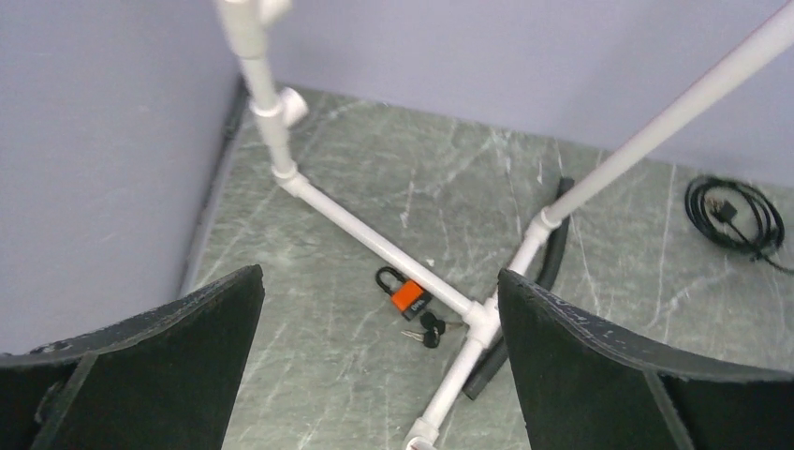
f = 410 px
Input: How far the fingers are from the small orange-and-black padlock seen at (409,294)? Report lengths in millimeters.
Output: 427
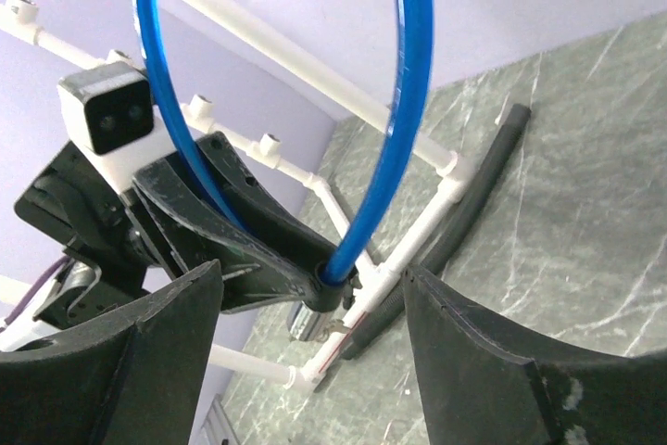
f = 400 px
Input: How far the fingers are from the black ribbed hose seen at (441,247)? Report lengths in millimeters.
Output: 368
